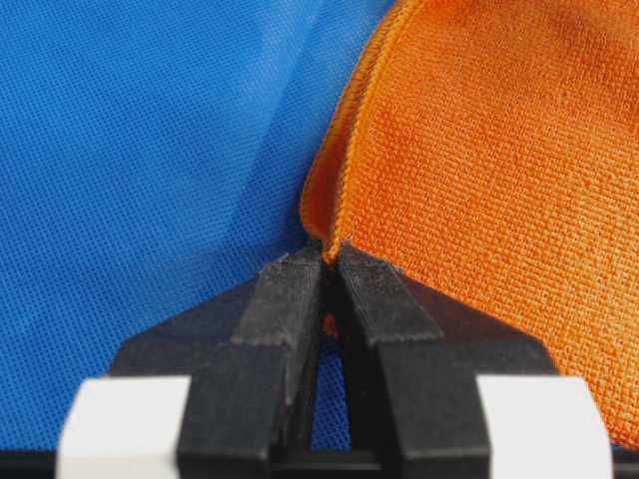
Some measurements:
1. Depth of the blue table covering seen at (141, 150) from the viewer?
around 7.1 inches
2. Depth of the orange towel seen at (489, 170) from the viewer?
around 6.9 inches
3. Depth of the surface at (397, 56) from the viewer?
around 7.4 inches
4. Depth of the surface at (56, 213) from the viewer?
around 6.8 inches
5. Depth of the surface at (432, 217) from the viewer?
around 6.8 inches
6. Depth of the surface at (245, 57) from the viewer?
around 7.5 inches
